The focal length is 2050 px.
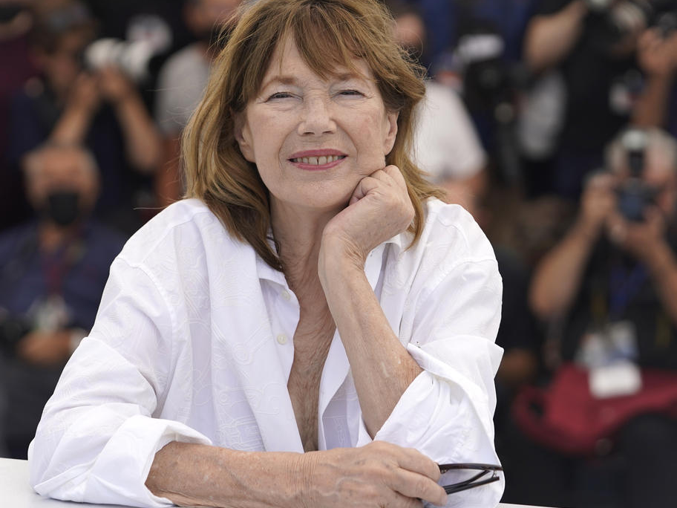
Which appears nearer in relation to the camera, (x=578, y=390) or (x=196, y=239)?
(x=196, y=239)

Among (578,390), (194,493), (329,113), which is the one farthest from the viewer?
(578,390)

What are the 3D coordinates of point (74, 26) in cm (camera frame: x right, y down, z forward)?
(-118, -102, 916)

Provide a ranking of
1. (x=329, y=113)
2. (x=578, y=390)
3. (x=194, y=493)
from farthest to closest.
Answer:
1. (x=578, y=390)
2. (x=329, y=113)
3. (x=194, y=493)

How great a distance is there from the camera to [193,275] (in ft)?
13.1

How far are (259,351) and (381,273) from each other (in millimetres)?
318

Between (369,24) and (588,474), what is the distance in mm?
3509

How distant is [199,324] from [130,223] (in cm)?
487

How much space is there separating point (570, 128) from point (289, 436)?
4498 millimetres

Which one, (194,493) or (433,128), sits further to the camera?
(433,128)

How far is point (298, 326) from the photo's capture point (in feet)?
13.5

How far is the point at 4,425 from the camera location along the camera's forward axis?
7.78 m

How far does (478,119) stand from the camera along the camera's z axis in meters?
8.52

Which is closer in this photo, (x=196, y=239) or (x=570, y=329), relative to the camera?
(x=196, y=239)

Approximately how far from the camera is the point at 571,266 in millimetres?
7699

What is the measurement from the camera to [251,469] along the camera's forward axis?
10.8 feet

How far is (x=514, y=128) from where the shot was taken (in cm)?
834

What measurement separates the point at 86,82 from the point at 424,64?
5.46 feet

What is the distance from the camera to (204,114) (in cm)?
424

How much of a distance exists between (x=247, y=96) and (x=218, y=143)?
8.8 inches

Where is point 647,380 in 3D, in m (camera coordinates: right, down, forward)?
(1.10, 0.45, 7.32)

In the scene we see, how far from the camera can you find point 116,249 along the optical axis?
8574mm

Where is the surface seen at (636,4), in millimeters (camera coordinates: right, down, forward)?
(1159, -971, 7966)
